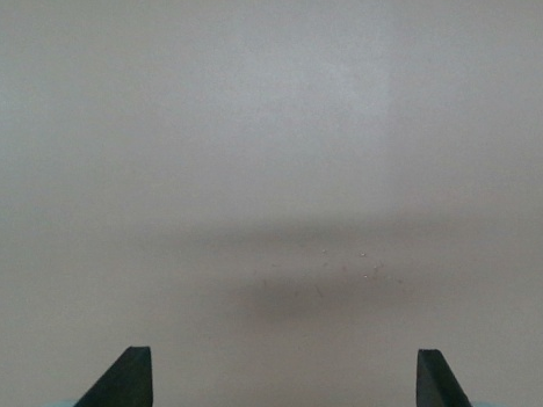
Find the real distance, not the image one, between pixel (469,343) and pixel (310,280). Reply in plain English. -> About 9 inches apart.
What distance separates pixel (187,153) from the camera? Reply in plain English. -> Roughly 22 inches from the viewpoint.
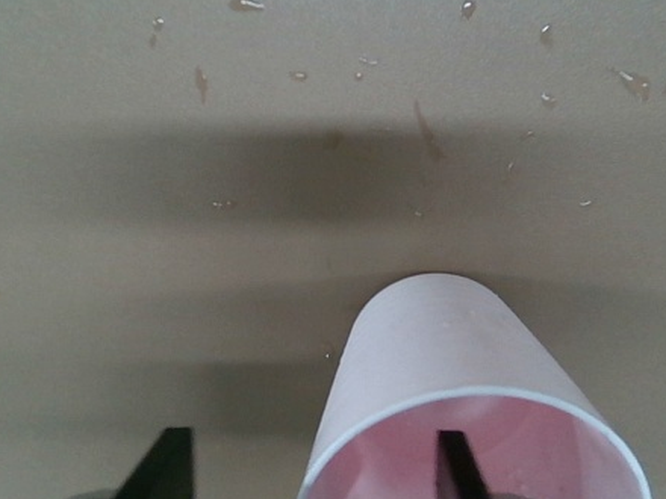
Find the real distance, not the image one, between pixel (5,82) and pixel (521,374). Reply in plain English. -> About 7 inches apart.
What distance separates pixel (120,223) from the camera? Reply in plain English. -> Roughly 8 inches from the viewpoint.
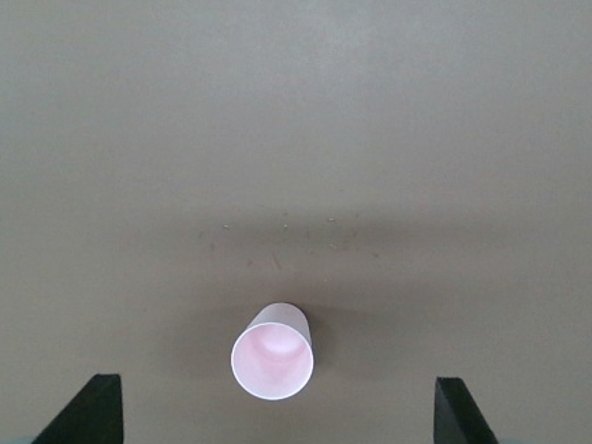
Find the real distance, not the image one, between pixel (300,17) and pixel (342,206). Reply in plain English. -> About 8 inches apart.
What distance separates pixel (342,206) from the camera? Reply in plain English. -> Roughly 22 inches from the viewpoint.
